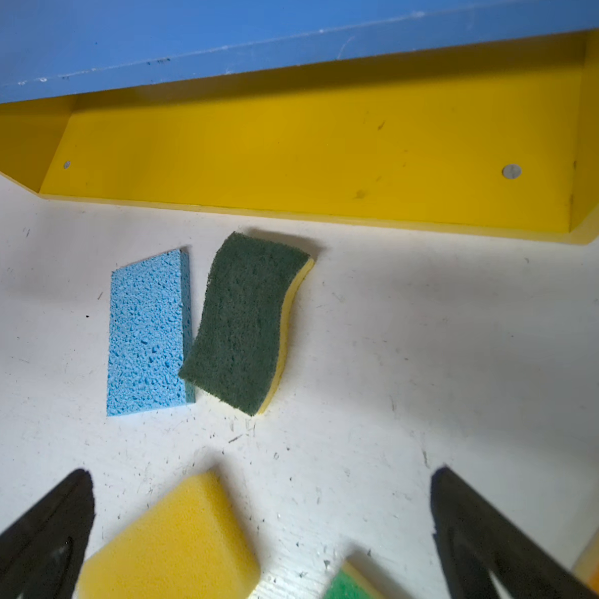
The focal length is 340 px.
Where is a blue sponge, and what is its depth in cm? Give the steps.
Position in the image: (150, 334)
Edge pixels: (144, 260), (150, 409)
Size in pixels = √((150 - 144)² + (409 - 260)²) = 149 px
Physical size ≈ 11.8 cm
Distance from the camera = focal length × physical size / size in pixels = 340 × 11.8 / 149 = 26.9 cm
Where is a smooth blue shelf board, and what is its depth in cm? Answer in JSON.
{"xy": [9, 46], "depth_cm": 22.3}
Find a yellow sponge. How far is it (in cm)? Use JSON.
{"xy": [181, 553], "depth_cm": 20.6}
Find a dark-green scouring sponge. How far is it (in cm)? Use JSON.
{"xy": [235, 360], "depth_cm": 23.3}
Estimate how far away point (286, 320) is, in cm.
24.3
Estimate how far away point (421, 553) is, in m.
0.184
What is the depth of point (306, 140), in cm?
27.4
